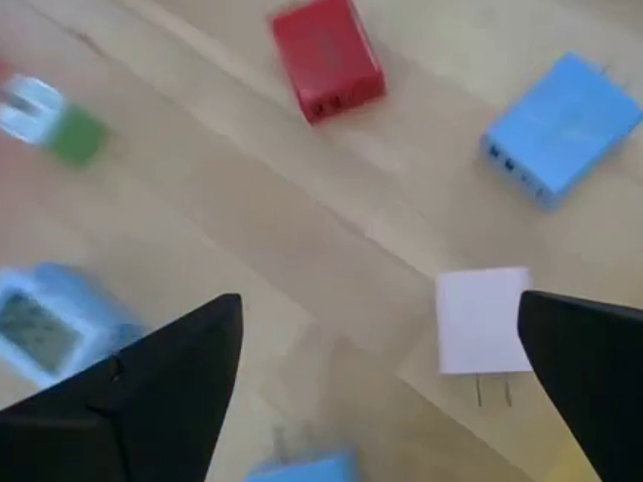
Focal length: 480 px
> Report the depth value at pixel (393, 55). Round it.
around 26 cm
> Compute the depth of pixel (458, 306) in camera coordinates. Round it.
around 20 cm
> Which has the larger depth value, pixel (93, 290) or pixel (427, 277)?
pixel (93, 290)
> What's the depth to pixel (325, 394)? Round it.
around 23 cm
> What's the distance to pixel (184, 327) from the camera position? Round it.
around 9 cm
